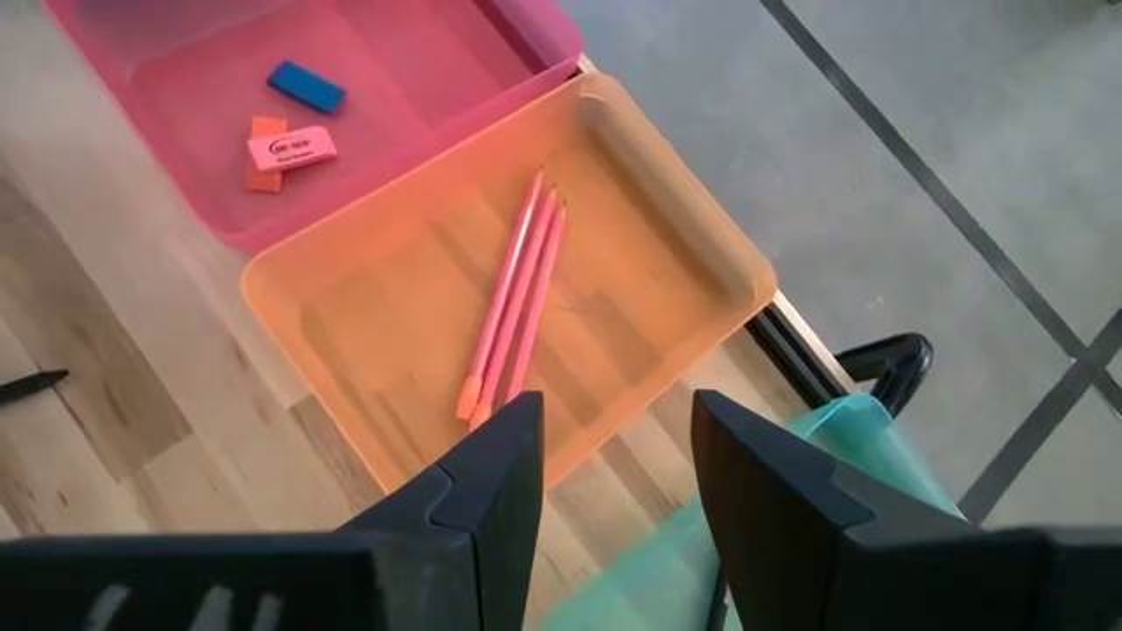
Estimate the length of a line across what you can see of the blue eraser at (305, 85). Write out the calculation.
Actual span ≈ 4.6 cm
Edge pixels: (276, 71), (338, 102)
Span in the image = √((338 − 276)² + (102 − 71)²) = 69 px
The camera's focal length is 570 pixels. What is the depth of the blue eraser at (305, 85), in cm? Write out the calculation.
Distance = focal length × actual span / span in the image = 570 × 4.6 / 69 = 38.0 cm
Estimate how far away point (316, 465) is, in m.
0.328
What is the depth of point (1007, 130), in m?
1.783
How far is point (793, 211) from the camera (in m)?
1.511
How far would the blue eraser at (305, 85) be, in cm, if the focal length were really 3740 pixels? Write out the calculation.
Distance = focal length × actual span / span in the image = 3740 × 4.6 / 69 = 249.3 cm
